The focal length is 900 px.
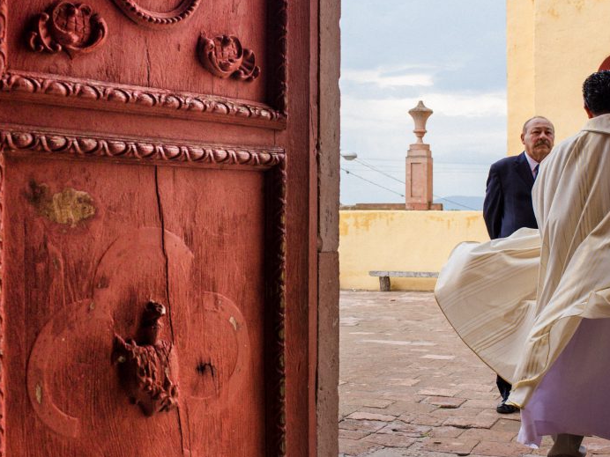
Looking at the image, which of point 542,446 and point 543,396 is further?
point 542,446

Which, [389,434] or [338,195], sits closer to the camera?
[338,195]

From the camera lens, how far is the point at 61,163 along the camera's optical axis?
2379 mm

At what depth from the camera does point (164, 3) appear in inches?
102

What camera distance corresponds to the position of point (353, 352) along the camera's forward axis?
8.94 m

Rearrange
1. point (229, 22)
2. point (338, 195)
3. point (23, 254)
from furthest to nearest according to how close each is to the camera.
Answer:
point (338, 195), point (229, 22), point (23, 254)

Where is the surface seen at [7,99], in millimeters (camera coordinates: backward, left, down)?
(-2248, 724, -316)

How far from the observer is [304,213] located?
9.90 feet

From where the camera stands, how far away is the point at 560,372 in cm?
409

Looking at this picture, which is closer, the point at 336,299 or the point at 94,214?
the point at 94,214

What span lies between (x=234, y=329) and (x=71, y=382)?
22.4 inches

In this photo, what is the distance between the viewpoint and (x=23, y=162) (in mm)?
2306

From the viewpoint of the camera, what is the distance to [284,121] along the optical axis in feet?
9.46

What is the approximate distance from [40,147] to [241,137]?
2.26 feet

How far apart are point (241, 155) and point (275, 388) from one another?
29.8 inches

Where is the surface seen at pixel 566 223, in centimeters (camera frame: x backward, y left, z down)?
(-420, -124, -2)

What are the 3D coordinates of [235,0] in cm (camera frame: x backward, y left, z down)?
(-276, 21, -70)

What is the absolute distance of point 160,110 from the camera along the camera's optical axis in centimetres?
254

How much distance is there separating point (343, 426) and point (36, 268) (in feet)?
11.5

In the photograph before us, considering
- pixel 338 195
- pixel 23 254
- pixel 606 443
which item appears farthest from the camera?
pixel 606 443

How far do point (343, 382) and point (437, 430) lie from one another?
1.86 meters

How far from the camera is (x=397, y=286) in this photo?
53.8 ft

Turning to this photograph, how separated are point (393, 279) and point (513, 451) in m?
11.7
